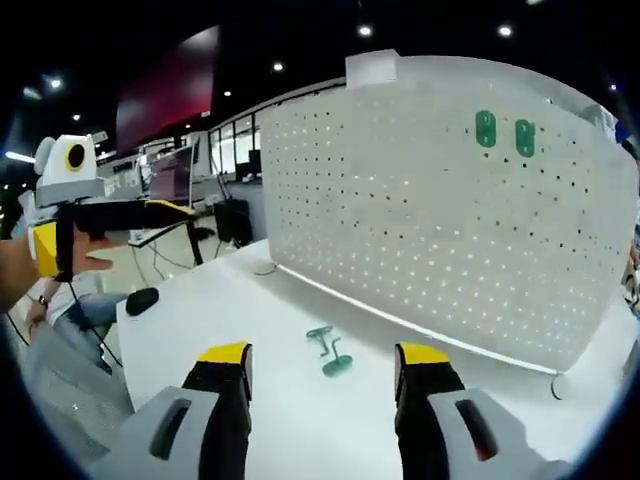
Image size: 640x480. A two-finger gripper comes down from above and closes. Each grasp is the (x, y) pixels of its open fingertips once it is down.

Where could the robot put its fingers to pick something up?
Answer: [[296, 340], [343, 331]]

